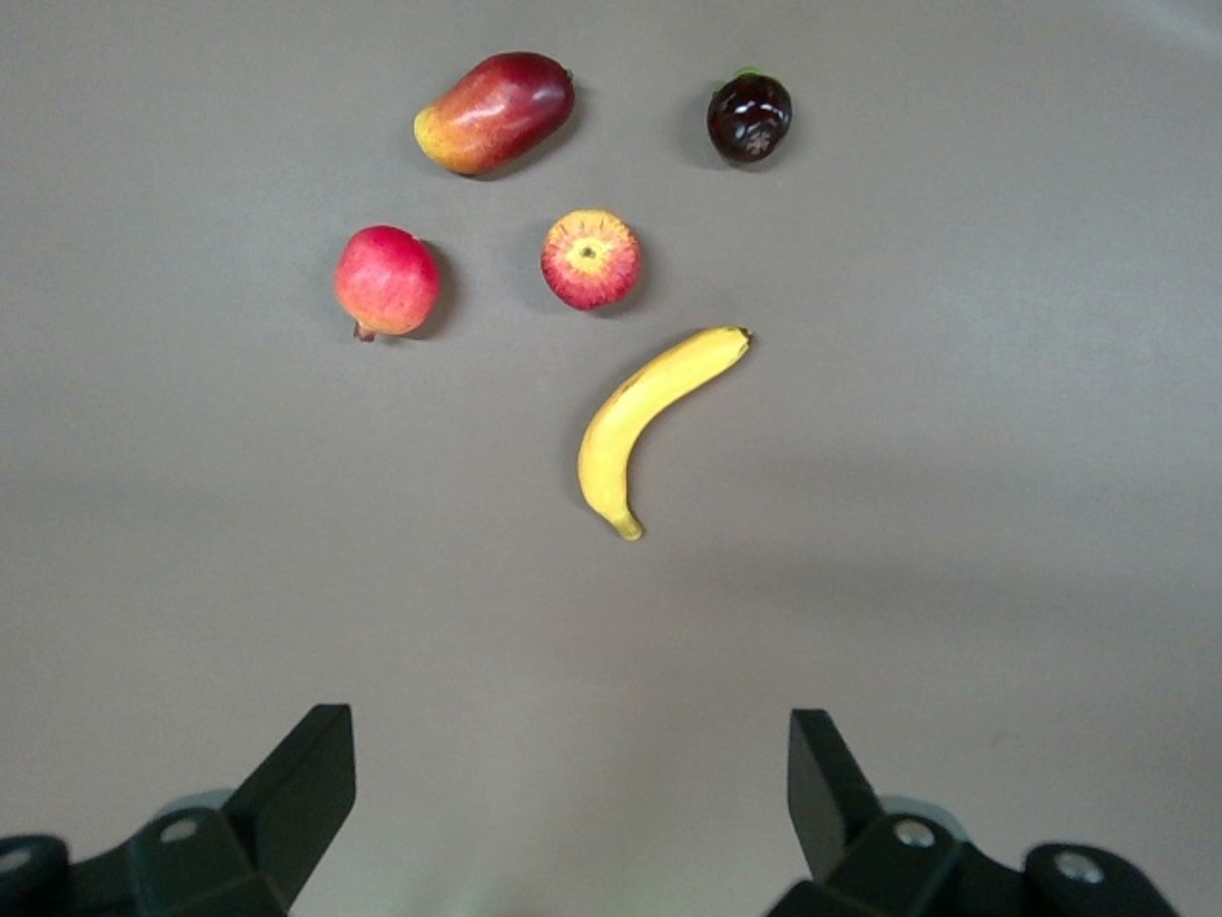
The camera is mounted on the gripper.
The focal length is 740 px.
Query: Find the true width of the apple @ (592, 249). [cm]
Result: For the apple @ (592, 249), the width is 7 centimetres.
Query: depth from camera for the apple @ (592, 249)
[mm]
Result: In camera coordinates, the apple @ (592, 249) has a depth of 531 millimetres.
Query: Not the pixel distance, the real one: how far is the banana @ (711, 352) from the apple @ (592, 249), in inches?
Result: The actual distance between the banana @ (711, 352) and the apple @ (592, 249) is close to 5 inches.
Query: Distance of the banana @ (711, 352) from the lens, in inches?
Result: Measured from the camera, the banana @ (711, 352) is 22 inches away.
